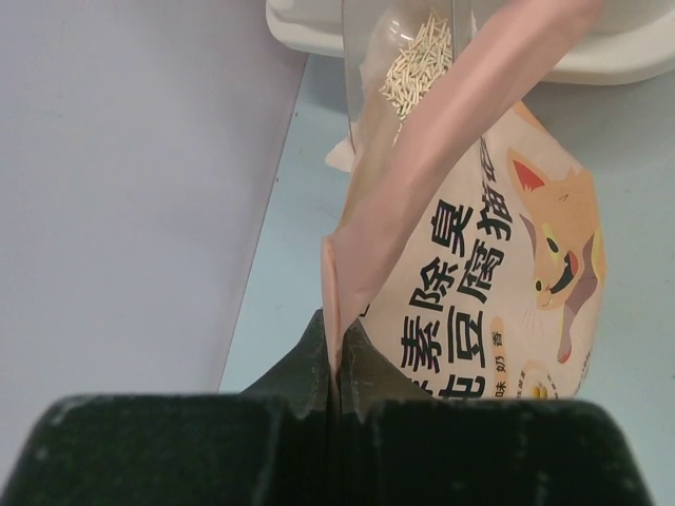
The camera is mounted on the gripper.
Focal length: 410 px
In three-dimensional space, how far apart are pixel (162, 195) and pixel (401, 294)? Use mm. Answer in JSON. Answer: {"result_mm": 409}
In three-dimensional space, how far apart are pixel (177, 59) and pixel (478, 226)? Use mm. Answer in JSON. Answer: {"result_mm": 401}
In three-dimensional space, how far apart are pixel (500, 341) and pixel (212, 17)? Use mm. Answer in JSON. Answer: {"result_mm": 452}
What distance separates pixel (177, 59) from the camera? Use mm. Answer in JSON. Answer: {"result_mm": 442}
